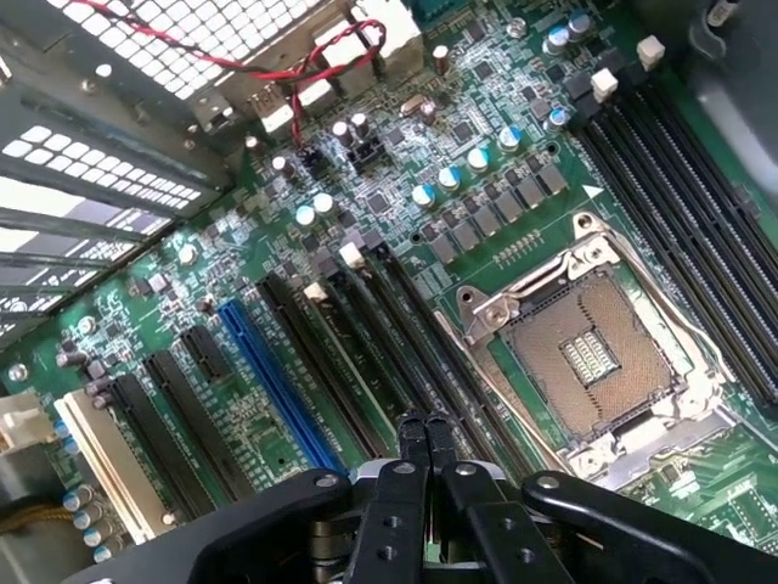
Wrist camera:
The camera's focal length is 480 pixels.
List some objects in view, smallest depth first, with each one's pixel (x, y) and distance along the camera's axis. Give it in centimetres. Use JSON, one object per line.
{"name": "cylindrical capacitor", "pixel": [580, 23], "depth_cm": 18.7}
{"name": "cylindrical capacitor", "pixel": [557, 39], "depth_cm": 18.8}
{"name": "cylindrical capacitor", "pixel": [440, 55], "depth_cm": 18.8}
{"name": "cylindrical capacitor", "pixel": [509, 136], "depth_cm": 18.9}
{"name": "cylindrical capacitor", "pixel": [478, 157], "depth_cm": 19.0}
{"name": "cylindrical capacitor", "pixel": [449, 178], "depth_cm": 19.2}
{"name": "cylindrical capacitor", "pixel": [359, 121], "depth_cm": 19.2}
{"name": "cylindrical capacitor", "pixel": [423, 195], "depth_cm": 19.3}
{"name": "cylindrical capacitor", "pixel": [342, 132], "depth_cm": 19.3}
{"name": "cylindrical capacitor", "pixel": [280, 164], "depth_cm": 19.6}
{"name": "black memory slot", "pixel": [444, 349], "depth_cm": 19.6}
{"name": "black memory slot", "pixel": [286, 309], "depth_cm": 19.8}
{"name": "blue expansion slot", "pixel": [252, 346], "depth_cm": 19.9}
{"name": "beige expansion slot", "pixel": [129, 490], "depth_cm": 20.2}
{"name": "black expansion slot", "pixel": [202, 347], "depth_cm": 20.2}
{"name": "black memory slot", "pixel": [162, 368], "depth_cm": 20.4}
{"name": "black memory slot", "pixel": [129, 398], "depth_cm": 20.5}
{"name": "cylindrical capacitor", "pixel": [77, 498], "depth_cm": 21.0}
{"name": "cylindrical capacitor", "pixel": [85, 517], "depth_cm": 21.0}
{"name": "cylindrical capacitor", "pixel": [74, 358], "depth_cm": 21.2}

